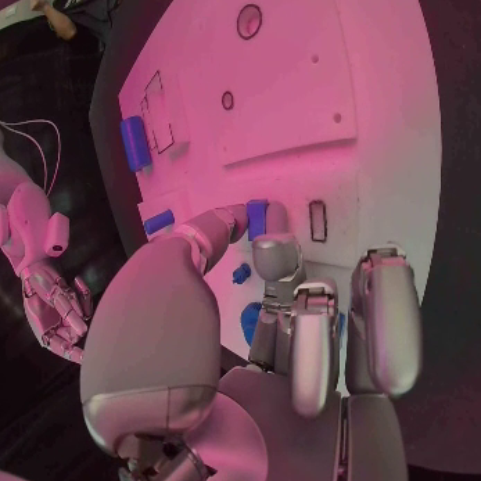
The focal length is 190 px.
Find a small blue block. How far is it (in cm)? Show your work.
Location: (133, 132)
Endpoints: (130, 118), (141, 168)
Size in pixels = √((141 - 130)² + (168 - 118)²) = 51 px
Real size ≈ 6.1 cm
Distance = focal length × real size / size in pixels = 190 × 6.1 / 51 = 22.7 cm
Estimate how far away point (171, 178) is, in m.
0.23
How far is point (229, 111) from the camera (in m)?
0.13
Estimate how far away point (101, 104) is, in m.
0.32
